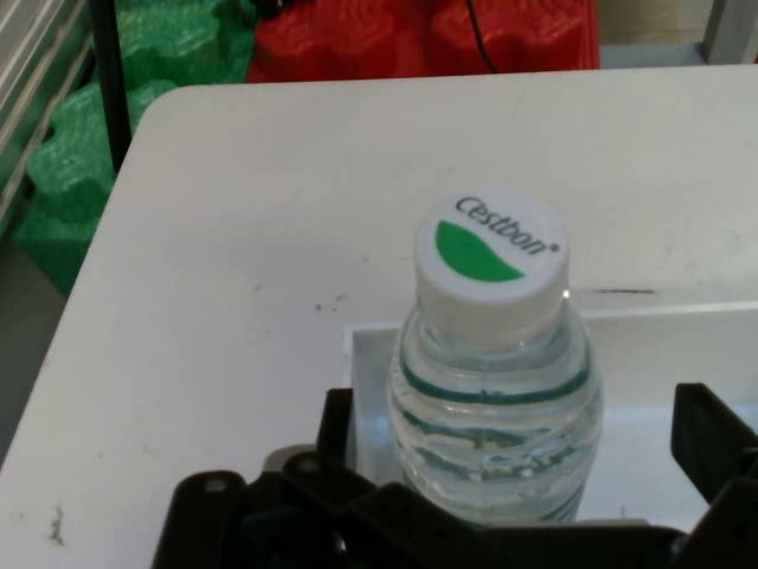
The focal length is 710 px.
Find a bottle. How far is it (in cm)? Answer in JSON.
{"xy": [496, 403], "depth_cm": 16.7}
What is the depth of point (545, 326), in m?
0.154
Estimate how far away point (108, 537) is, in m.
0.319
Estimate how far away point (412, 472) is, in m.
0.206
